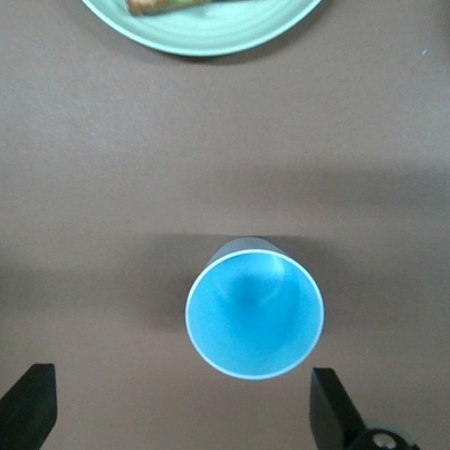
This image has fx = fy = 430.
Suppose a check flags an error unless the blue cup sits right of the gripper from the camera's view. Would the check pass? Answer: yes
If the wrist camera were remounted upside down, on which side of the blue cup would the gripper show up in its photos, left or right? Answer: right
